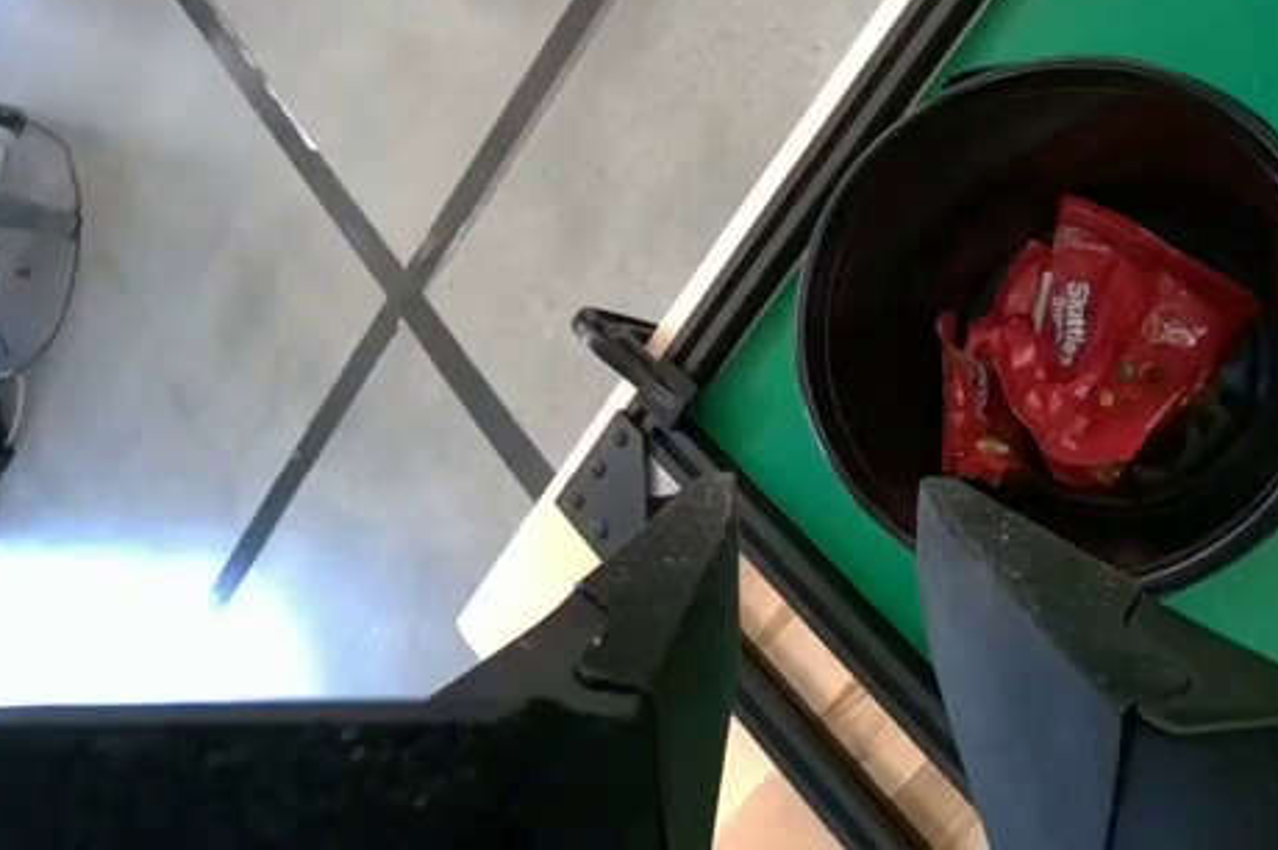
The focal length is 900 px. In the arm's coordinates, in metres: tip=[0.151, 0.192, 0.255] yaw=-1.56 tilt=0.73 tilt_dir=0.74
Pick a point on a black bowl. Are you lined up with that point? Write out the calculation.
Black bowl: pixel (895, 309)
Going straight down, the gripper lands at: (1127, 515)
Error right in the image ~ -0.065 m
Error up in the image ~ 0.071 m
Image right, in the arm's axes = (cos(yaw), sin(yaw)) = (cos(-1.56), sin(-1.56)) = (0.011, -1.000)
Image up, in the arm's axes = (-sin(yaw), cos(yaw)) = (1.000, 0.011)
Move = error right * image right + error up * image up = -0.065 * (0.011, -1.000) + 0.071 * (1.000, 0.011) = (0.070, 0.066) m
Goal = tip + move = (0.151, 0.192) + (0.070, 0.066) = (0.221, 0.258) m
Length of the move = sqrt(0.070**2 + 0.066**2) = 0.096 m
Lined up (within 0.02 m)? 0.096 >= 0.02, so no
